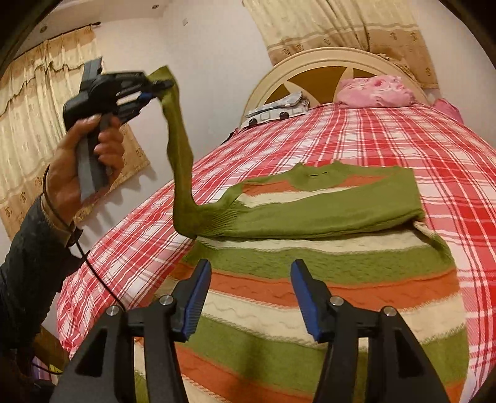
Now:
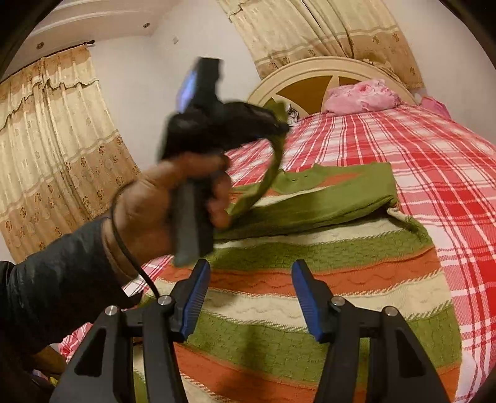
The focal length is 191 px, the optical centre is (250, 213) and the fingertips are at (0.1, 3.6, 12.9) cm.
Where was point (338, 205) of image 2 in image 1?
[366, 211]
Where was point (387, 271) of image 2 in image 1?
[414, 289]
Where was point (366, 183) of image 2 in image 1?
[393, 190]
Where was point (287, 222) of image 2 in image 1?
[311, 224]
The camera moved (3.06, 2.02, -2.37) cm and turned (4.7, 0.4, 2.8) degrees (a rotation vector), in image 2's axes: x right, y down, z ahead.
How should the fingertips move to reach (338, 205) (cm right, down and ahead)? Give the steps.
In image 1: (366, 211)
Lens distortion: too large to triangulate
Estimated depth ≈ 24.9 cm
Right of the camera ≈ 12.3 cm
Down from the camera ≈ -1.1 cm
Offset = (right, down, depth) - fingertips = (12.3, -1.1, 24.9) - (0.1, 3.6, 12.9) = (12.2, -4.7, 12.0) cm
Between the fingers? no
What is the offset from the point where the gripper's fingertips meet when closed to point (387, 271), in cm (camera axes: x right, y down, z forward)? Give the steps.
In image 1: (414, 289)
Lens distortion: too large to triangulate
Estimated depth ≈ 13.7 cm
Right of the camera ≈ 12.6 cm
Down from the camera ≈ 5.3 cm
Offset = (right, down, depth) - fingertips = (12.6, 5.3, 13.7) - (0.1, 3.6, 12.9) = (12.5, 1.7, 0.8) cm
Between the fingers? no
